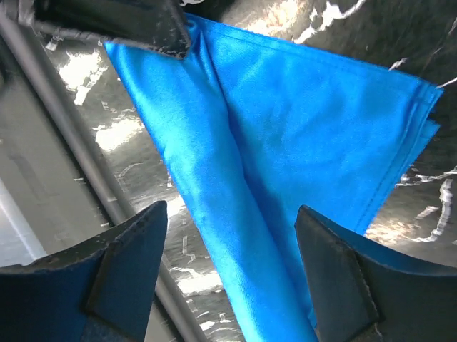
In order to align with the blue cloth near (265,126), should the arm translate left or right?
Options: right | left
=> right
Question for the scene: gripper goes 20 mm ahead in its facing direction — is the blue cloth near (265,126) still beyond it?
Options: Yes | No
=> Yes
